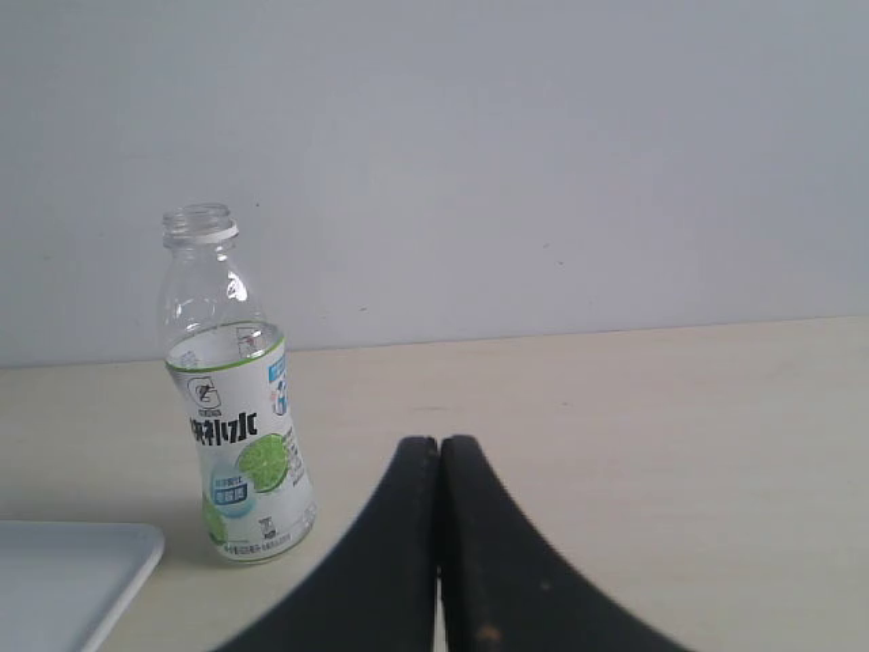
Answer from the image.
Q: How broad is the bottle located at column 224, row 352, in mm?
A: roughly 62 mm
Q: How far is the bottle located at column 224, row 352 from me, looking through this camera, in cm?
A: roughly 40 cm
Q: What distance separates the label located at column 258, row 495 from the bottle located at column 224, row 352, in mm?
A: roughly 99 mm
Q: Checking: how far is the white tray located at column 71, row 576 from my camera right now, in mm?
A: roughly 441 mm
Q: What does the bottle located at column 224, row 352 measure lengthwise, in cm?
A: roughly 23 cm
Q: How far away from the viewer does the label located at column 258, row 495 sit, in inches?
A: roughly 17 in
